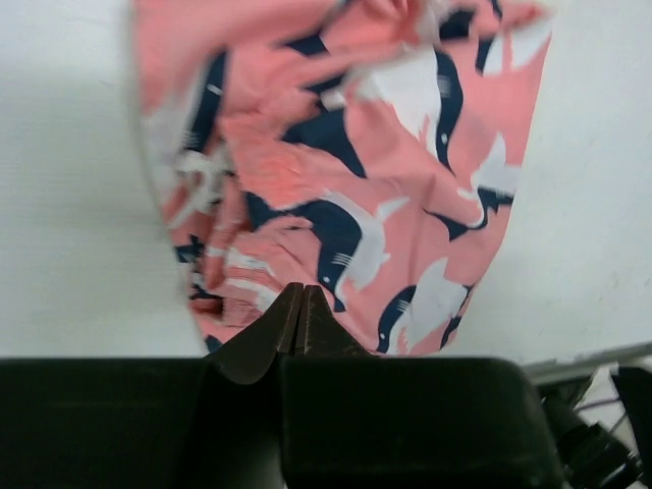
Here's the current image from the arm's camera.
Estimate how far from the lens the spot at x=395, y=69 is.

237 mm

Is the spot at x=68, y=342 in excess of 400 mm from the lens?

no

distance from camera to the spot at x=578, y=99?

332 mm

